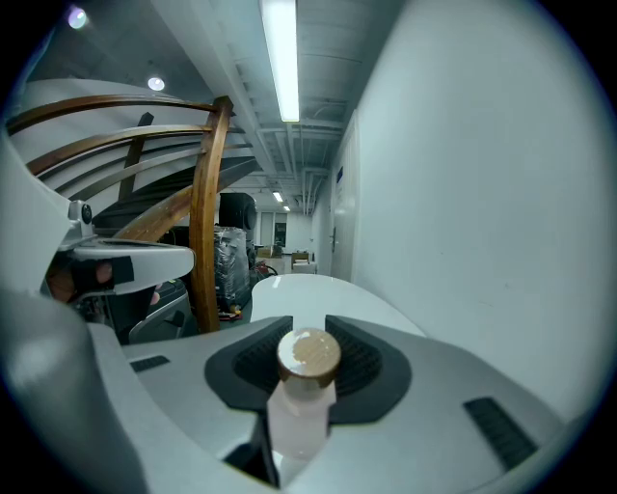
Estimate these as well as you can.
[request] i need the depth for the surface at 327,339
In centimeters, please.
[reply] Looks like 7.9 centimeters.
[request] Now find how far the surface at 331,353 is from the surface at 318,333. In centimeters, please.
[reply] It comes to 1.4 centimeters.
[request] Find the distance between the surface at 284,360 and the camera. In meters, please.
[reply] It's 0.068 meters away.
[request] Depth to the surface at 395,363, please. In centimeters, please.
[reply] Roughly 4.8 centimeters from the viewpoint.
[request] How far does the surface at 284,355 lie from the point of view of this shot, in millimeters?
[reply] Estimated at 70 millimeters.
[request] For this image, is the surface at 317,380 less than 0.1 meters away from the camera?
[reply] yes
